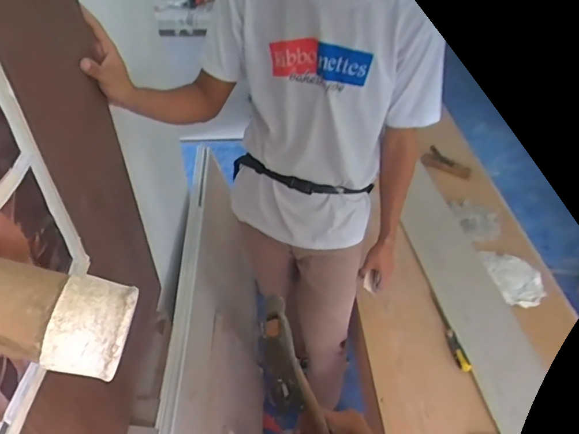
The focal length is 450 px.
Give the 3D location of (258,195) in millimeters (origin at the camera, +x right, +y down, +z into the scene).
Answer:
(-74, -50, 1069)

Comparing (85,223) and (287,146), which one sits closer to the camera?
(85,223)

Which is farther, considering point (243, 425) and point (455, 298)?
point (243, 425)

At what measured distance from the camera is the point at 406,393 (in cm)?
108.5

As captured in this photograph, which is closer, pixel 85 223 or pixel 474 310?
pixel 85 223

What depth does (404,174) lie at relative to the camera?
111.9cm

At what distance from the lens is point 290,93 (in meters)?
0.931

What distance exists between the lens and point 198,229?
1.573 m

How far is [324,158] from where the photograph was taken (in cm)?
105.1

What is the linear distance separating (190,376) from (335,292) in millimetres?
567

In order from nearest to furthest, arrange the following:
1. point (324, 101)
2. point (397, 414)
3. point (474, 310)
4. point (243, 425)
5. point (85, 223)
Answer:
1. point (85, 223)
2. point (324, 101)
3. point (397, 414)
4. point (474, 310)
5. point (243, 425)

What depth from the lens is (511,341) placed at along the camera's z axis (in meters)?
1.164

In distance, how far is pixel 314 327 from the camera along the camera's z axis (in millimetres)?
1327

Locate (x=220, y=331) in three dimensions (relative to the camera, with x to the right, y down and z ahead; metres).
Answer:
(-0.232, 0.386, 1.508)

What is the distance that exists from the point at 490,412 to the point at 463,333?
20.9cm

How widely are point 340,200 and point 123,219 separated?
48.8 cm

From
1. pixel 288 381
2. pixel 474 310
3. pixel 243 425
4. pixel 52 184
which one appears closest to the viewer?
pixel 288 381

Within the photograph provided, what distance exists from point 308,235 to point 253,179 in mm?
188

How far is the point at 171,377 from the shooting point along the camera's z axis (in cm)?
114.6

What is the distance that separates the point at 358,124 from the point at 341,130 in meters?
0.040

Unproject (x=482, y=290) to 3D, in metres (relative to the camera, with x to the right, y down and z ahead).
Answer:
(0.562, 0.212, 1.300)

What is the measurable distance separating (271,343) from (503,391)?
91.1cm

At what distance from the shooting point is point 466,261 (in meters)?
1.394
